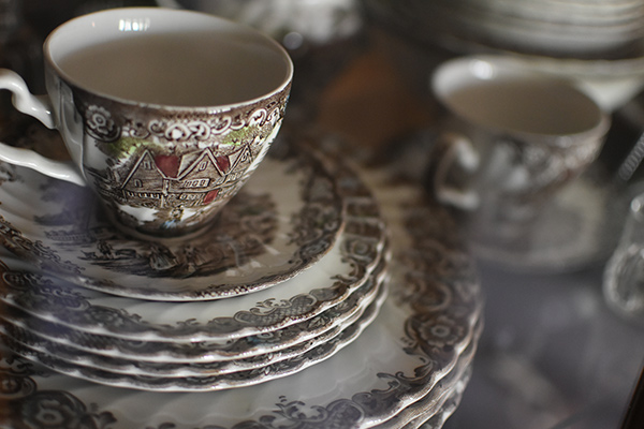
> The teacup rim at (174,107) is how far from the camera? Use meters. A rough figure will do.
0.32 m.
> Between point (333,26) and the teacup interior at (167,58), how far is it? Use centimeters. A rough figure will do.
12 cm.
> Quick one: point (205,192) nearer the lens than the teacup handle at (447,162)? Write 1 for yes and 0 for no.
1
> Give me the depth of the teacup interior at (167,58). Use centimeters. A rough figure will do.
39 cm.
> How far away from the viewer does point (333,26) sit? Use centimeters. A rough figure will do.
49 cm.
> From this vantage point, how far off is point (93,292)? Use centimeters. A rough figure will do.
34 cm.
